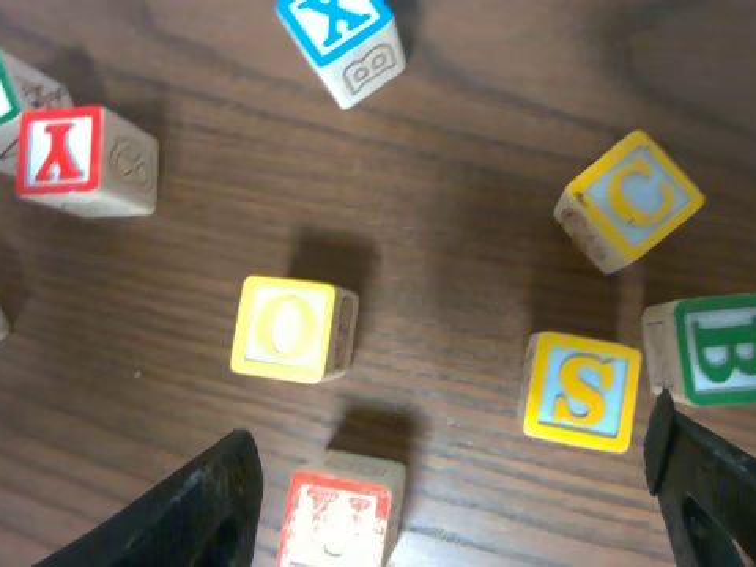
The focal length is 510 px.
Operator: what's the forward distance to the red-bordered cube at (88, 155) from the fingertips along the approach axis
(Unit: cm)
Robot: Around 10 cm
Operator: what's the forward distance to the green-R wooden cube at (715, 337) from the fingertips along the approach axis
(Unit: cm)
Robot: Around 5 cm
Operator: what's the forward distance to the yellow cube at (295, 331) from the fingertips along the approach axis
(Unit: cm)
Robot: Around 6 cm
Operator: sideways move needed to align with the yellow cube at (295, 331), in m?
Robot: Left 0.04 m
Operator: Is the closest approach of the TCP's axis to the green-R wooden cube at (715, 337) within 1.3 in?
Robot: No
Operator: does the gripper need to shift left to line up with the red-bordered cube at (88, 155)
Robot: Yes
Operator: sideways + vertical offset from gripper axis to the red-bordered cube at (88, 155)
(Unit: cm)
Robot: Left 12 cm; up 4 cm
